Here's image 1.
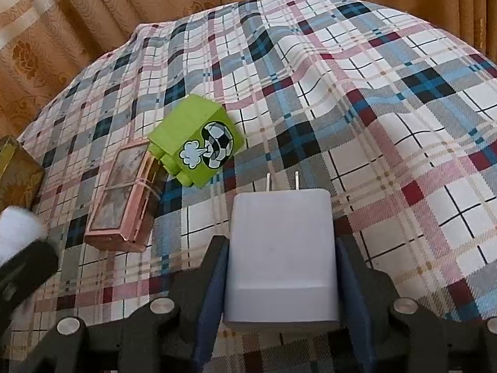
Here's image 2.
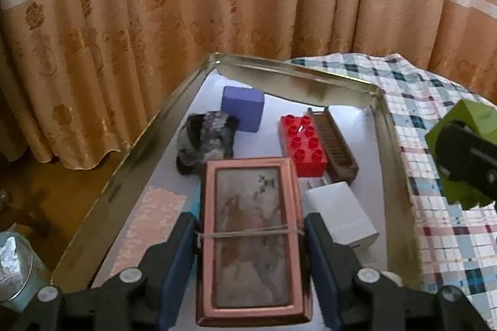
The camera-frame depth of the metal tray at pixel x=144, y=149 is 21 centimeters.
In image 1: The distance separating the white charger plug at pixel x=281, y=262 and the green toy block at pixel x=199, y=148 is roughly 8 centimeters.
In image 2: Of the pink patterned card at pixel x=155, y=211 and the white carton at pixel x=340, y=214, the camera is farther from the white carton.
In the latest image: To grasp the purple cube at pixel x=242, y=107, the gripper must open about 4 centimeters.
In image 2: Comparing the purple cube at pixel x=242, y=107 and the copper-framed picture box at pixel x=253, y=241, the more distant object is the purple cube.
